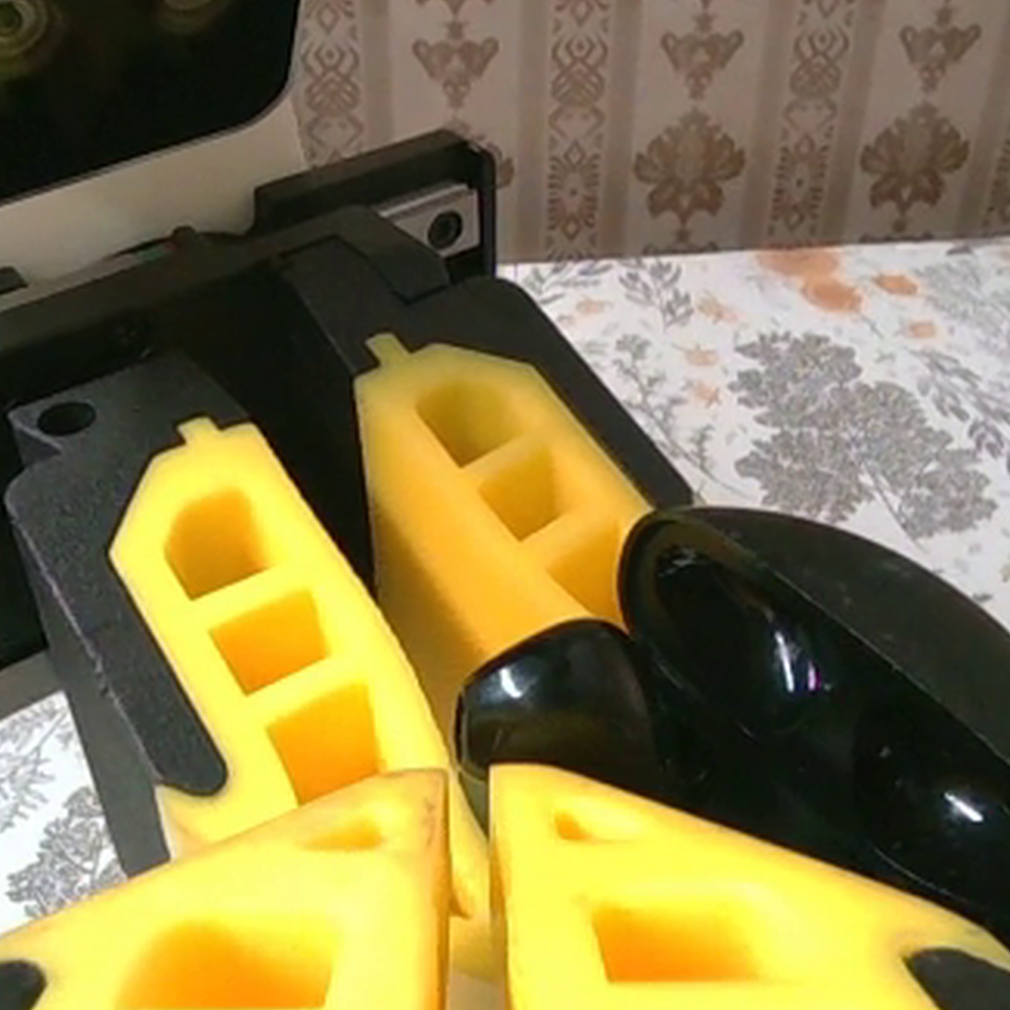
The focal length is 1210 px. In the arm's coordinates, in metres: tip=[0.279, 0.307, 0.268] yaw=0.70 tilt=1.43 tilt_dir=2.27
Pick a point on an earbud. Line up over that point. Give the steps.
Earbud: pixel (580, 704)
Where the gripper would land: below the picture
Gap right in the picture ≈ 0.009 m
Gap up in the picture ≈ 0.012 m
Picture right, in the arm's axes = (cos(yaw), sin(yaw)) = (cos(0.70), sin(0.70)) = (0.765, 0.644)
Picture up, in the arm's axes = (-sin(yaw), cos(yaw)) = (-0.644, 0.765)
Move = gap right × picture right + gap up × picture up = 0.009 × (0.765, 0.644) + 0.012 × (-0.644, 0.765) = (-0.001, 0.015) m
New position = tip + move = (0.279, 0.307) + (-0.001, 0.015) = (0.278, 0.322) m
Distance to move = √((-0.001)² + 0.015²) = 0.015 m
Lined up to begin with (within 0.02 m)? 0.015 < 0.02, so yes
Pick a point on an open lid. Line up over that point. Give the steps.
Open lid: pixel (915, 751)
Where the gripper would land: below the picture
Gap right in the picture ≈ 0.033 m
Gap up in the picture ≈ 0.001 m
Picture right, in the arm's axes = (cos(yaw), sin(yaw)) = (cos(0.70), sin(0.70)) = (0.765, 0.644)
Picture up, in the arm's axes = (-sin(yaw), cos(yaw)) = (-0.644, 0.765)
Move = gap right × picture right + gap up × picture up = 0.033 × (0.765, 0.644) + 0.001 × (-0.644, 0.765) = (0.025, 0.022) m
New position = tip + move = (0.279, 0.307) + (0.025, 0.022) = (0.304, 0.329) m
Distance to move = √(0.025² + 0.022²) = 0.033 m
Lined up to begin with (within 0.02 m)? 0.033 ≥ 0.02, so no
